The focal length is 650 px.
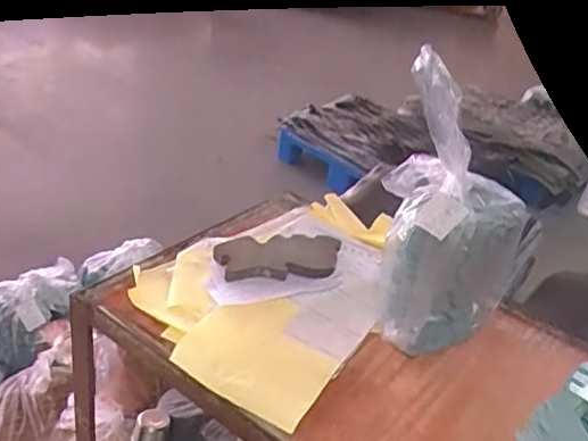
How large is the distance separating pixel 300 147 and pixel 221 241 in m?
1.888

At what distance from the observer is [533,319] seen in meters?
1.051

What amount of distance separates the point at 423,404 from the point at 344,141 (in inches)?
80.14

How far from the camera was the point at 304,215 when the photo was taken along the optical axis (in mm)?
1197

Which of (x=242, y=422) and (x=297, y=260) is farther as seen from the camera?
(x=297, y=260)

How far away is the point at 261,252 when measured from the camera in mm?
1040

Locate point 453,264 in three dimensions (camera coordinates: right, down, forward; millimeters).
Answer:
(214, 59, 884)

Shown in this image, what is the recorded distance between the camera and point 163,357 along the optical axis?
33.65 inches

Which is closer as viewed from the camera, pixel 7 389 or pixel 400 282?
pixel 400 282

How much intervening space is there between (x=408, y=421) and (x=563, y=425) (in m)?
0.200

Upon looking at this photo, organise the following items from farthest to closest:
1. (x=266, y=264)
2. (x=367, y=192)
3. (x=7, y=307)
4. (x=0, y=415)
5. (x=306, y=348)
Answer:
(x=367, y=192) → (x=7, y=307) → (x=0, y=415) → (x=266, y=264) → (x=306, y=348)

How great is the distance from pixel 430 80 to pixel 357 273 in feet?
1.121

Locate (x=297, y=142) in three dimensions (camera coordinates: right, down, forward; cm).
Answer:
(1.5, -33.9, 284.6)

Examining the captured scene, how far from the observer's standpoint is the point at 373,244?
45.08 inches

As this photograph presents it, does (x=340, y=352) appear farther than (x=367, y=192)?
No

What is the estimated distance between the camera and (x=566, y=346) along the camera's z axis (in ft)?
3.288

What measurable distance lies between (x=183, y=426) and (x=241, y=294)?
348 millimetres

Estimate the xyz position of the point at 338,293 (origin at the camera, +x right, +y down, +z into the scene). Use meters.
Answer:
(0.069, 0.114, 1.015)

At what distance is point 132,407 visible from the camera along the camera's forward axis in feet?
4.612

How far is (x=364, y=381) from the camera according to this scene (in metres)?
0.883

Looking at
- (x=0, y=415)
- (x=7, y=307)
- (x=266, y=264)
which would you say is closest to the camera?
(x=266, y=264)

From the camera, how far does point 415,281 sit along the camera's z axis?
0.865 m

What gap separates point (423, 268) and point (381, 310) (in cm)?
14.7
